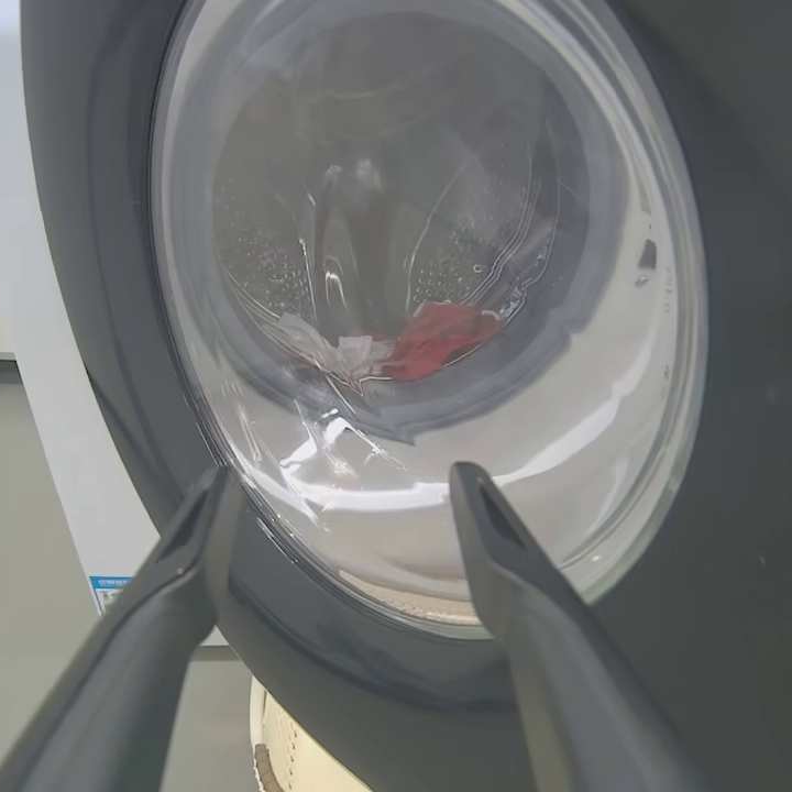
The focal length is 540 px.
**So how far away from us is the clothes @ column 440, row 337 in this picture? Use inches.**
17 inches

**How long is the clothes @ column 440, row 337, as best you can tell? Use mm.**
88 millimetres

